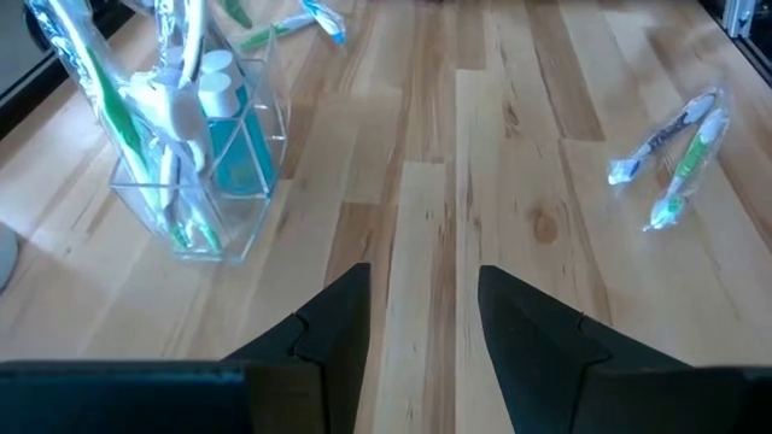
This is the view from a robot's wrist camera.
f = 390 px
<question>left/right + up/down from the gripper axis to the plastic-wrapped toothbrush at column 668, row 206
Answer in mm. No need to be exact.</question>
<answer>In the end effector's frame, pointing the fingers straight at the plastic-wrapped toothbrush at column 668, row 206 calls for a shift of 188 millimeters to the right and 29 millimeters down.</answer>
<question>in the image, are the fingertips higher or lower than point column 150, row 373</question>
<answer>In the image, the fingertips appear higher than point column 150, row 373.</answer>
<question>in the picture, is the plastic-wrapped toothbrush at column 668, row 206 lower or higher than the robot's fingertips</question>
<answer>In the picture, the plastic-wrapped toothbrush at column 668, row 206 appears higher than the robot's fingertips.</answer>
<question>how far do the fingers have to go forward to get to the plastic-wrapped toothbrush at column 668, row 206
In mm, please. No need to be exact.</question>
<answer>The axial distance from the jaws to the plastic-wrapped toothbrush at column 668, row 206 is 165 millimeters.</answer>
